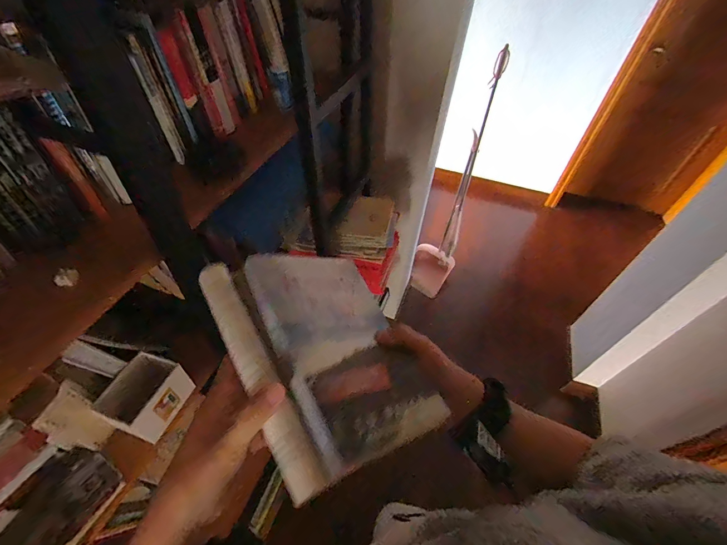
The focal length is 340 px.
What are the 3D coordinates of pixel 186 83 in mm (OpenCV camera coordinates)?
(-308, -330, 595)

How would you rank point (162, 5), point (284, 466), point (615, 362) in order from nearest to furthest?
point (284, 466), point (162, 5), point (615, 362)

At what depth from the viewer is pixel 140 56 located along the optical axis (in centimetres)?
52.4

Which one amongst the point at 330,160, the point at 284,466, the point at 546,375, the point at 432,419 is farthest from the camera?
the point at 546,375

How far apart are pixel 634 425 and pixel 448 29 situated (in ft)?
5.78

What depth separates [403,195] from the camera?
1.21m

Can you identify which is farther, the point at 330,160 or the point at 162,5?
the point at 330,160

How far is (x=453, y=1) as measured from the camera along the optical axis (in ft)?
2.51

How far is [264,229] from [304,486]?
0.74m

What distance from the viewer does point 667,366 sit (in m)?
1.32

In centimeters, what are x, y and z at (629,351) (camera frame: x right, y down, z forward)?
(109.1, 32.3, 140.1)

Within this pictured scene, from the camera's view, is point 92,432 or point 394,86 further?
point 394,86

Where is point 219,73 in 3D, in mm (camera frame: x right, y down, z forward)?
(-284, -394, 676)

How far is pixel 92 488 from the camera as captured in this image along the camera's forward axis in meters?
0.57

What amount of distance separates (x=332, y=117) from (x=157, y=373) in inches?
29.87

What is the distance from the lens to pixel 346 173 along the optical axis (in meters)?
1.03

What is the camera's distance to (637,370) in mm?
1399

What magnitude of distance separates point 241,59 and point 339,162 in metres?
0.37

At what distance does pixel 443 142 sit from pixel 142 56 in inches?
78.16

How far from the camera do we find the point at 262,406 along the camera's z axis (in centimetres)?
25.0

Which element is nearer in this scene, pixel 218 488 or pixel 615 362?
pixel 218 488

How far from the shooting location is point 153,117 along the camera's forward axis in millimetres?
567

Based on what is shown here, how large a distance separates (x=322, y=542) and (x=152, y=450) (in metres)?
0.85
